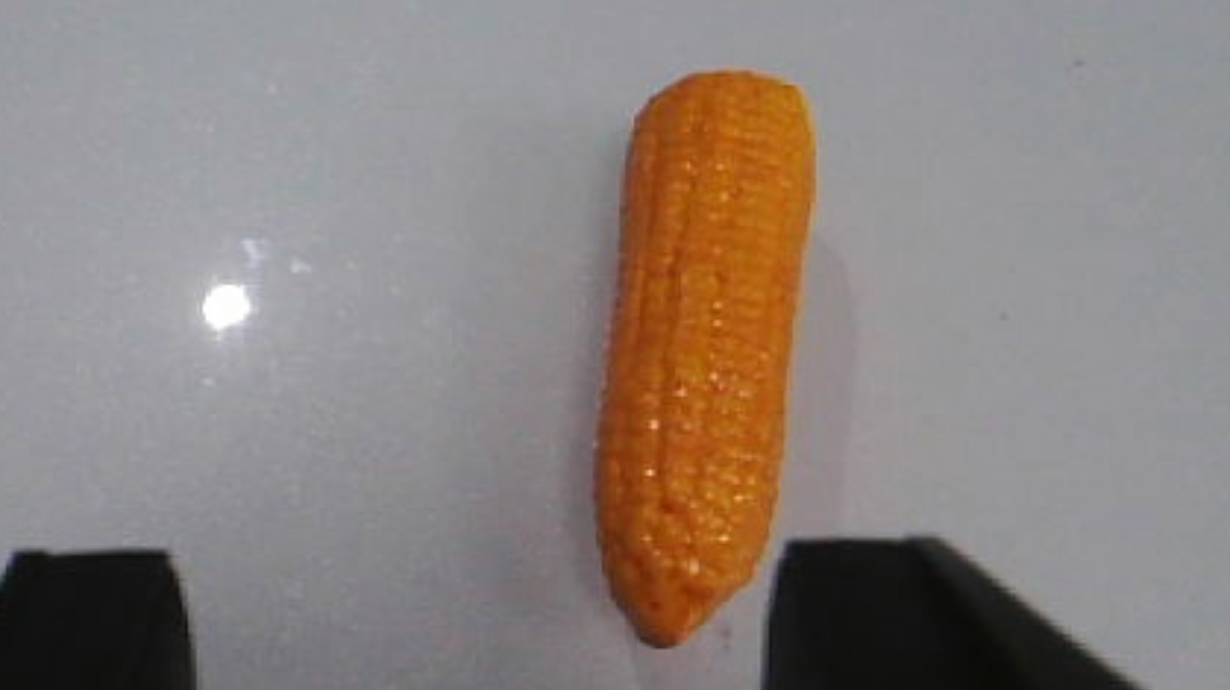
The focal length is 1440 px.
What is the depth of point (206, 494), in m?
0.336
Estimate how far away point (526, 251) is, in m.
0.367
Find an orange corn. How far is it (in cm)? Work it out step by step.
Location: (723, 151)
Edge pixels: (668, 643), (732, 71)
Size in pixels = sqrt((732 - 668)**2 + (643 - 71)**2) = 576 px
True size ~ 13.3 cm
Distance from the camera = focal length * true size / size in pixels = 1440 * 13.3 / 576 = 33.2 cm
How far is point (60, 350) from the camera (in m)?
0.359
